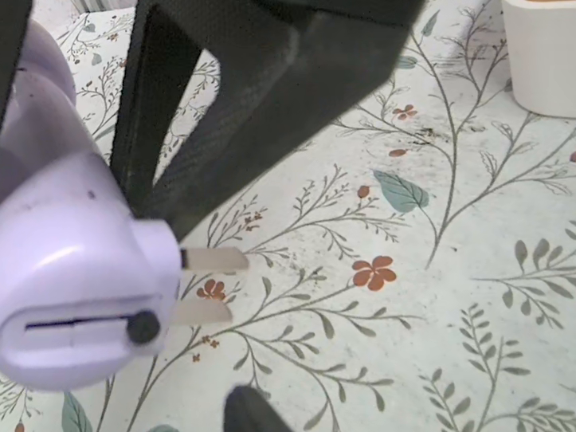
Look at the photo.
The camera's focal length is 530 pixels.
(1) What's the distance to the surface at column 355, row 296 from the camera position?
Solution: ~27.4 cm
(2) In terms of distance from the camera, does the surface at column 512, row 386 exceed the surface at column 469, row 19? Yes or no?
Solution: no
(3) How far is the surface at column 463, row 276 located from the surface at column 131, row 233?
Solution: ~19.9 cm
